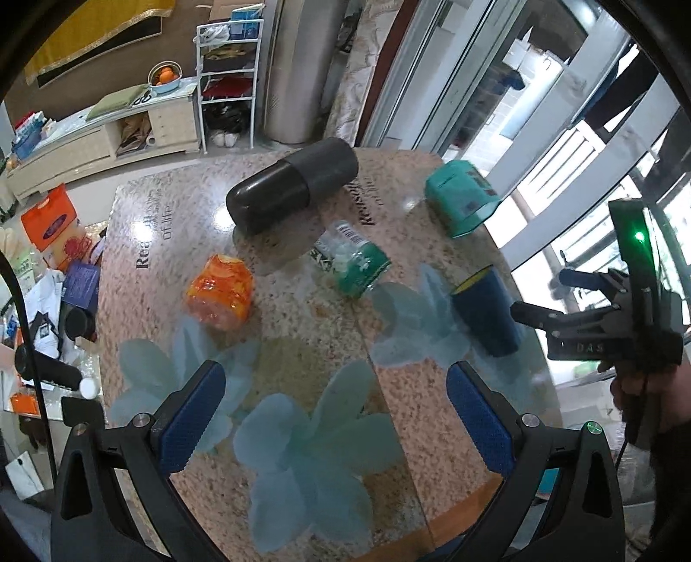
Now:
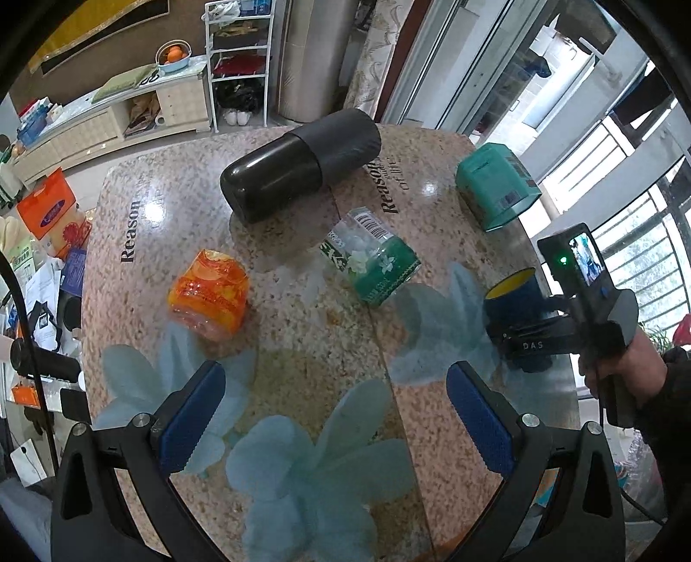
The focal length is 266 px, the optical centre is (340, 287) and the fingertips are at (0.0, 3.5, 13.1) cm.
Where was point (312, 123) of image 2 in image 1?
[299, 148]
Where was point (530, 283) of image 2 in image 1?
[488, 279]
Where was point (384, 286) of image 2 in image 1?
[362, 281]
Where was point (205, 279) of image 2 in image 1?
[220, 277]
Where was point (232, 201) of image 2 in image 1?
[235, 216]
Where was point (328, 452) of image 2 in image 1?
[322, 425]
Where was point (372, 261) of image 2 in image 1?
[352, 262]
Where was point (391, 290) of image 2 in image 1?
[368, 284]
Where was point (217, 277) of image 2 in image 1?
[230, 275]
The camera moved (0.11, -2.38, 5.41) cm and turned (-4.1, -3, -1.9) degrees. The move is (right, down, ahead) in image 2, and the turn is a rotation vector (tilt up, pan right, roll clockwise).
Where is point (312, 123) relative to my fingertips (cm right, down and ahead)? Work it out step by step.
Same point in image 1: (299, 148)
Lens distortion: too large to triangulate
Estimated depth ≈ 24.5 cm
Right of the camera ≈ -2.9 cm
Down from the camera ≈ -17.6 cm
Offset = (right, down, depth) - fingertips = (-2.9, -17.6, 24.5) - (0.0, 3.5, 13.1) = (-2.9, -21.1, 11.4) cm
Between the fingers? no
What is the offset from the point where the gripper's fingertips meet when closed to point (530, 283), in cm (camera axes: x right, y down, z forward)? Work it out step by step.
Same point in image 1: (488, 279)
Lens distortion: too large to triangulate
Estimated depth ≈ 23.0 cm
Right of the camera ≈ 20.2 cm
Down from the camera ≈ -0.4 cm
Offset = (right, down, depth) - fingertips = (20.2, -0.4, 23.0) - (0.0, 3.5, 13.1) = (20.2, -3.9, 9.9) cm
Between the fingers? no
